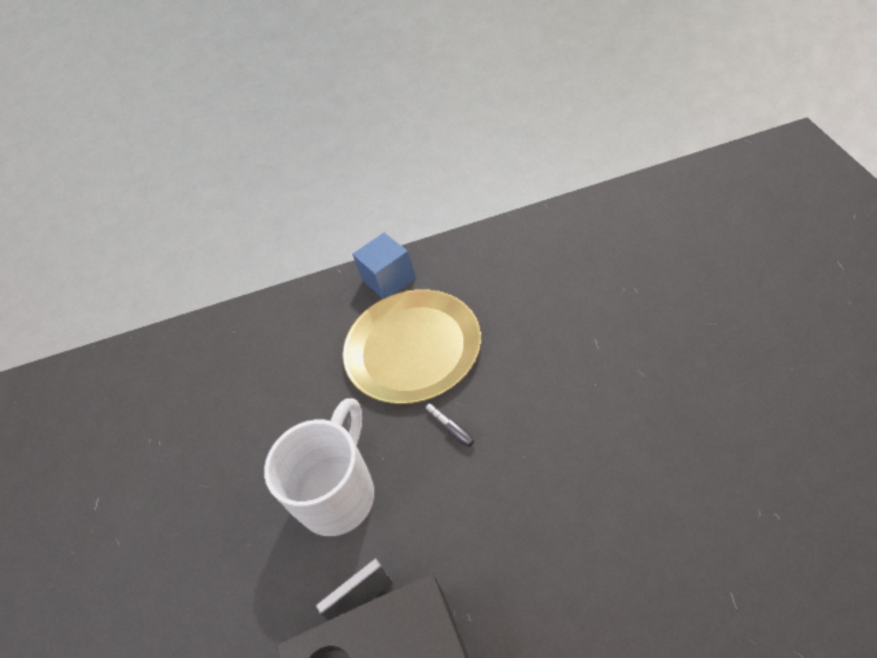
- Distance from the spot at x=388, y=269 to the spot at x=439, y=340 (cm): 9.7
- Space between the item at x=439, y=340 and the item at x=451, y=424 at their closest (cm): 0.6
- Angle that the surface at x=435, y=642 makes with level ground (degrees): 0
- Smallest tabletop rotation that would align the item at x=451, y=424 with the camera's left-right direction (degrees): 47
